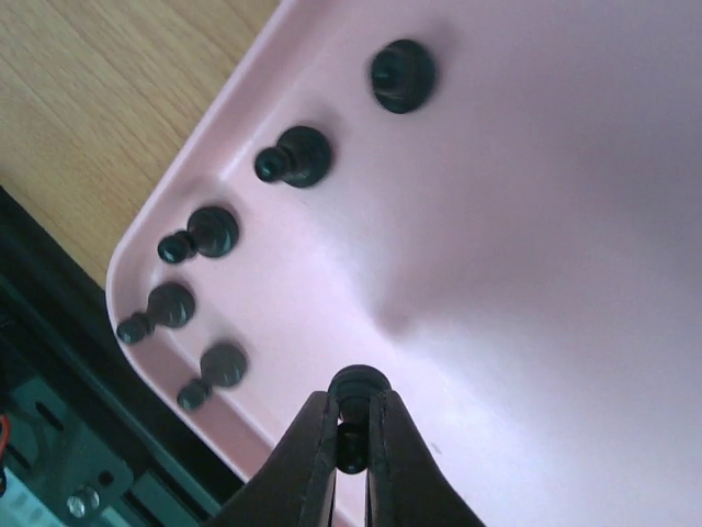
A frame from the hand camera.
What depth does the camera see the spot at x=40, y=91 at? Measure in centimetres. 13.5 centimetres
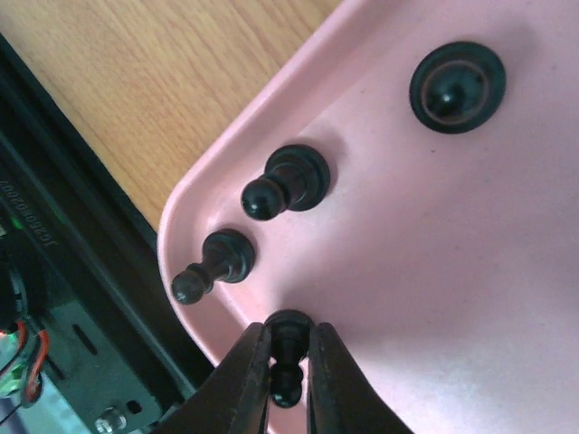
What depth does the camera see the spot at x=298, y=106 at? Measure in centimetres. 7.7 centimetres
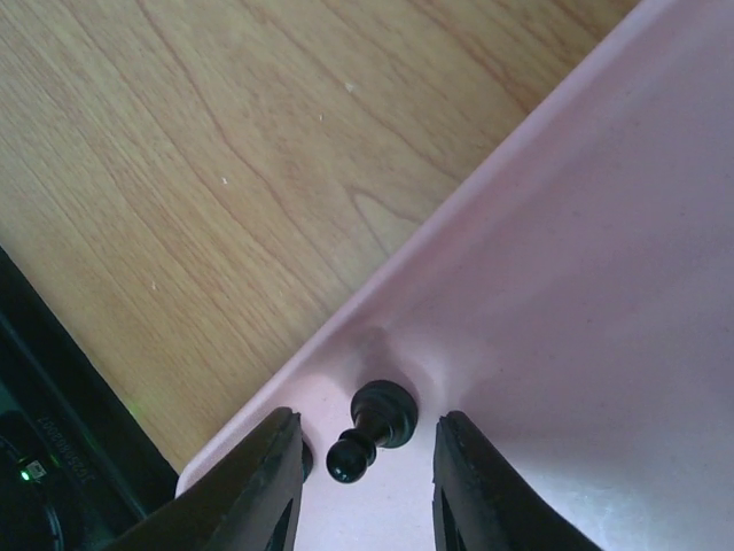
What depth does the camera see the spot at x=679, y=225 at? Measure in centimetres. 7.1 centimetres
